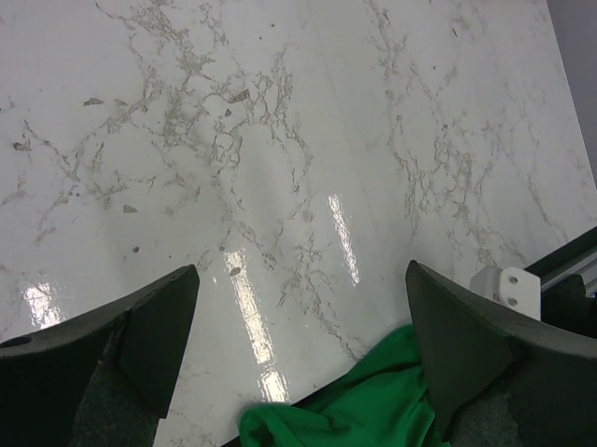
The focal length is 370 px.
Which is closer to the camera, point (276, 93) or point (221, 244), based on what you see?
point (221, 244)

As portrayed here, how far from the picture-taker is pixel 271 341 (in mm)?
343

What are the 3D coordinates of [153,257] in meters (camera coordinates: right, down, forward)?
(-0.125, 0.027, 0.303)

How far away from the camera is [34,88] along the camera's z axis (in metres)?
0.275

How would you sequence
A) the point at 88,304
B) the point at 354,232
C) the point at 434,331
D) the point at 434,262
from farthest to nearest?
the point at 434,262, the point at 354,232, the point at 88,304, the point at 434,331

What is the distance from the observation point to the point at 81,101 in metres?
0.289

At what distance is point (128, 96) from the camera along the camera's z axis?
30.6 centimetres

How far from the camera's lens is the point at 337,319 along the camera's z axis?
0.378 metres

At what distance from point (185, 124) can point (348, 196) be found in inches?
7.16

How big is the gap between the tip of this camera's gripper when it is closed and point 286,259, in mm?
210

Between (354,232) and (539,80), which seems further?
(539,80)

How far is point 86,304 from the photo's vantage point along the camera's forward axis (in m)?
0.277

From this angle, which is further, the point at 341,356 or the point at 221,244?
the point at 341,356

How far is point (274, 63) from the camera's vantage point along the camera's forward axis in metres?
0.375

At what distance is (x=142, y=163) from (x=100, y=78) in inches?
3.00

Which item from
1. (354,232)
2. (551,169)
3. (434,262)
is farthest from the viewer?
(551,169)

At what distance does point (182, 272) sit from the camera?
0.132 m

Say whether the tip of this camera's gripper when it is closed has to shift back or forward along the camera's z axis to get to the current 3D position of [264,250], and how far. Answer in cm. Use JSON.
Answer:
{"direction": "forward", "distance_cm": 20.0}

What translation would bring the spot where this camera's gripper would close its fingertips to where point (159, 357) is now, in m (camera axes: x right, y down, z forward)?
(-0.042, 0.021, -0.040)

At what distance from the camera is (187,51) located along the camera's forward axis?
334 mm

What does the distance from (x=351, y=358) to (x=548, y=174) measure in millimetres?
461

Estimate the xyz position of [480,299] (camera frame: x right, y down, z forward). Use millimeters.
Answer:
(50, 21, 103)

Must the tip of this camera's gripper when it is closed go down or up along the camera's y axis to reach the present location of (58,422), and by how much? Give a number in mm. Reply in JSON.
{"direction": "down", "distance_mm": 18}

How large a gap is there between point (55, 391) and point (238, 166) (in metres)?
0.294

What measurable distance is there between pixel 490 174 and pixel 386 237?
0.216 metres

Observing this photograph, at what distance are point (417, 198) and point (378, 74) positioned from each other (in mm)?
159

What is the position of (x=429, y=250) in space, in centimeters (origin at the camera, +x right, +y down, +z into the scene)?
(15.5, 3.1, 44.8)
